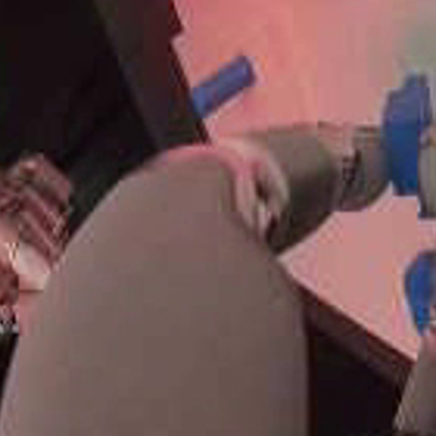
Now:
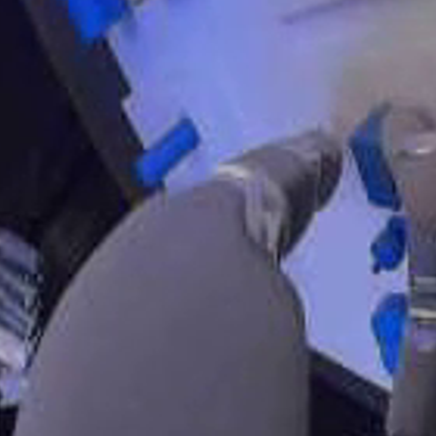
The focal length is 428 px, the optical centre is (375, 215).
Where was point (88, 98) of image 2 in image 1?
[132, 37]
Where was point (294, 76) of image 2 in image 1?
[364, 21]
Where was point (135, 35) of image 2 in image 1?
out of view
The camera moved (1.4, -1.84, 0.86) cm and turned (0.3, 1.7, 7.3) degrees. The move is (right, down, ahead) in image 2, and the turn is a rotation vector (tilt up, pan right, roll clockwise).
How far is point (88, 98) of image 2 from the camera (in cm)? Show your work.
Same point in image 1: (132, 37)
Lens distortion: too large to triangulate
Estimated depth ≈ 42.0 cm
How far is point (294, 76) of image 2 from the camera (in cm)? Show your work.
Same point in image 1: (364, 21)
Lens distortion: too large to triangulate
Estimated depth ≈ 16.2 cm
